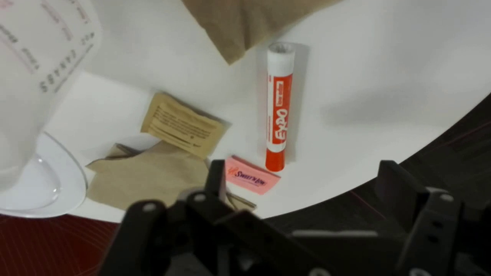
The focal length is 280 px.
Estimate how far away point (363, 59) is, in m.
0.202
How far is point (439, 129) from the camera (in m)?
0.246
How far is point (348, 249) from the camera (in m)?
0.089
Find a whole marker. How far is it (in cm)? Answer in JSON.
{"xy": [279, 103], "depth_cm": 21.1}
